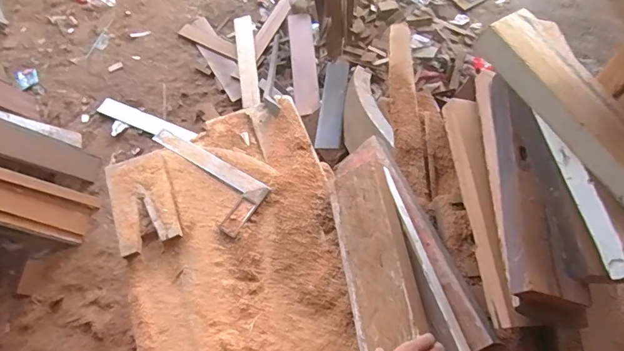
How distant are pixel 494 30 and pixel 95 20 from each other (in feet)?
6.279

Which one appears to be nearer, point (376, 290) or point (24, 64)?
point (376, 290)

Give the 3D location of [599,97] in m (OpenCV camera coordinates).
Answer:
(0.416, -0.112, 0.609)

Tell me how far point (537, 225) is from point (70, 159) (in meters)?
1.584

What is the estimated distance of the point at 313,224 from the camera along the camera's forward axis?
79.7 centimetres

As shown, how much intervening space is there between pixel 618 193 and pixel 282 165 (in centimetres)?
57.0

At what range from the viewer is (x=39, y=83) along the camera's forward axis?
1818mm

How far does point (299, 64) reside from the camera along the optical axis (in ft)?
5.405

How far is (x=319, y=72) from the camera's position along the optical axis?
5.337ft

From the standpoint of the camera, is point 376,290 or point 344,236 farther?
point 344,236

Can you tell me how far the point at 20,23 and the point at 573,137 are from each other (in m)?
2.388

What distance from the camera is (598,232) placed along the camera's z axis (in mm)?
583

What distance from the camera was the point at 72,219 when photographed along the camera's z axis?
4.910 feet

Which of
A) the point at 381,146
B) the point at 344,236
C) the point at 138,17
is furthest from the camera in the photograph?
the point at 138,17

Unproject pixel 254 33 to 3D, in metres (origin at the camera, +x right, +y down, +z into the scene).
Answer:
(-0.240, -0.589, 1.747)

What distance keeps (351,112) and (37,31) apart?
164.4 centimetres

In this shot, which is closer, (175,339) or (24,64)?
(175,339)

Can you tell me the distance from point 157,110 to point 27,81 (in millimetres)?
633

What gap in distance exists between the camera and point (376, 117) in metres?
1.304

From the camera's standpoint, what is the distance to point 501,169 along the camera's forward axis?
734 mm

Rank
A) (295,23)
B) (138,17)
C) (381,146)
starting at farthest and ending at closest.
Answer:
1. (138,17)
2. (295,23)
3. (381,146)

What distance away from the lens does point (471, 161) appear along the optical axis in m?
0.800

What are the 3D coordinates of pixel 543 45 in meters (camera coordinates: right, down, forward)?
(0.337, -0.189, 0.615)
